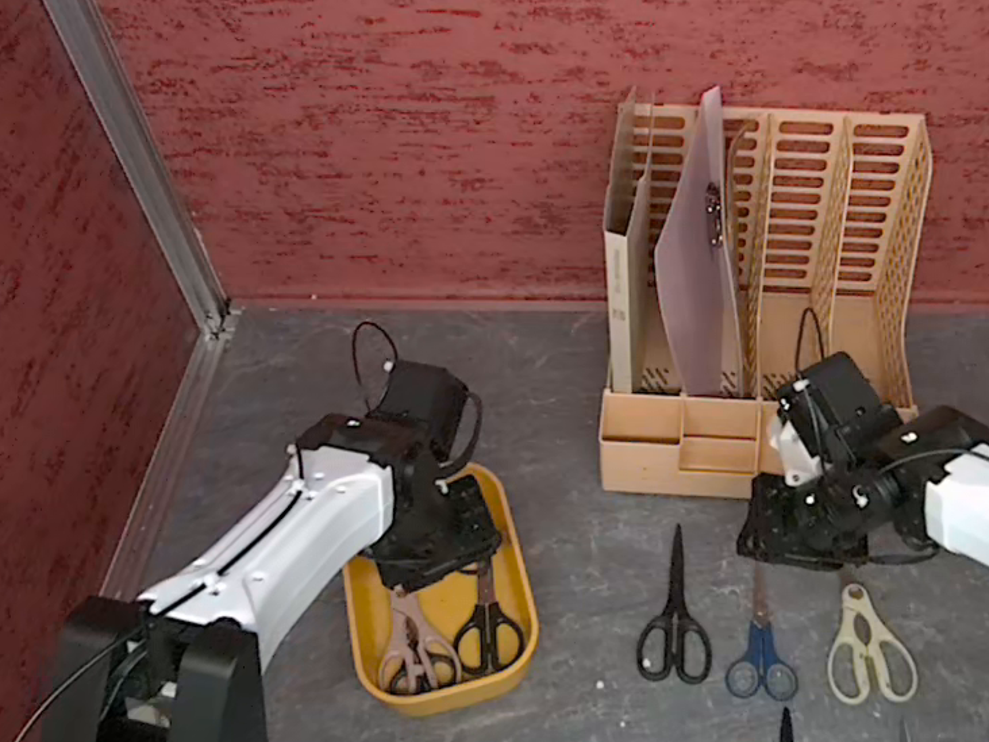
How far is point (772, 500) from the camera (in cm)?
78.8
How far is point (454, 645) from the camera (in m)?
0.94
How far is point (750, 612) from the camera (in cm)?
97.1
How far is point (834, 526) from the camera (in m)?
0.74
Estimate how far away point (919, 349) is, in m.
1.20
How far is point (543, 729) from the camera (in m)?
0.90
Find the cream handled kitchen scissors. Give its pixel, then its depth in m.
(868, 652), 0.933 m
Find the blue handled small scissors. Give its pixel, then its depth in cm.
(762, 664), 93.3 cm
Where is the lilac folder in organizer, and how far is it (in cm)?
(705, 341), 109.9 cm
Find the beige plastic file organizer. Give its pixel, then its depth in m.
(696, 341), 1.070 m
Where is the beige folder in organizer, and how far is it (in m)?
(623, 338), 0.962 m
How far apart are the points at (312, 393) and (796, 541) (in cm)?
63.9
